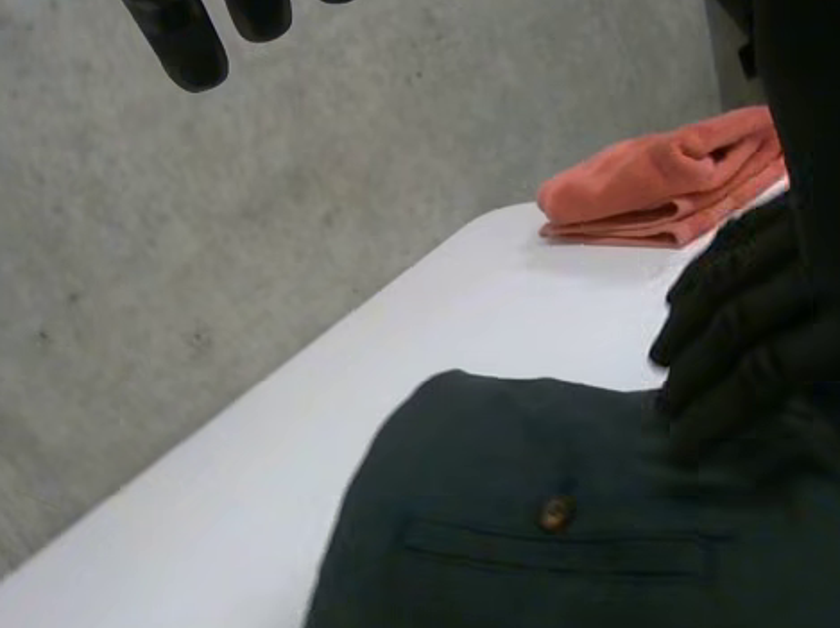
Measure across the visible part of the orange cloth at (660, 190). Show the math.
Actual size: about 10.3 cm
Edge pixels: (645, 134), (676, 246)
Apparent size = sqrt((676 - 645)^2 + (246 - 134)^2) = 116 px
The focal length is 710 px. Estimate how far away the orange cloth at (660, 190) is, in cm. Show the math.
Distance from the camera = focal length * actual size / apparent size = 710 * 10.3 / 116 = 63.0 cm
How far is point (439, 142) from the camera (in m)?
0.953
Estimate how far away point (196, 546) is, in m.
0.468
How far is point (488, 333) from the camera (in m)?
0.592
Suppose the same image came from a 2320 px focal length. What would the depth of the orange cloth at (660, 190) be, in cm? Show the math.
Distance from the camera = focal length * actual size / apparent size = 2320 * 10.3 / 116 = 206.0 cm
